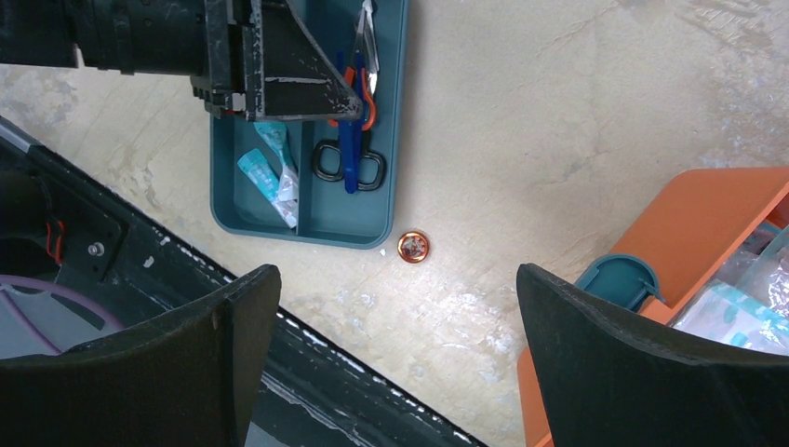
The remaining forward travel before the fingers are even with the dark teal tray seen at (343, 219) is 14.1 centimetres.
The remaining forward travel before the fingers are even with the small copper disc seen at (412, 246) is 11.6 centimetres.
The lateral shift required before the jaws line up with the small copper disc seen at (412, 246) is 1.0 centimetres to the right.
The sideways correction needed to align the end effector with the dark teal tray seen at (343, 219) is 4.8 centimetres to the left.
